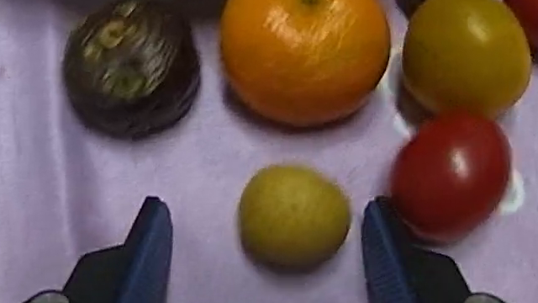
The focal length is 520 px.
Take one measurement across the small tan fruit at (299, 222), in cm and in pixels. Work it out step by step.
Physical span: about 2.6 cm
Opposite edges: (241, 196), (343, 243)
Span in the image = sqrt((343 - 241)^2 + (243 - 196)^2) = 112 px
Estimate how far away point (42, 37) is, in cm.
15.7
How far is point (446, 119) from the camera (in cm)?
11.6
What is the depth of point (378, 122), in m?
0.14
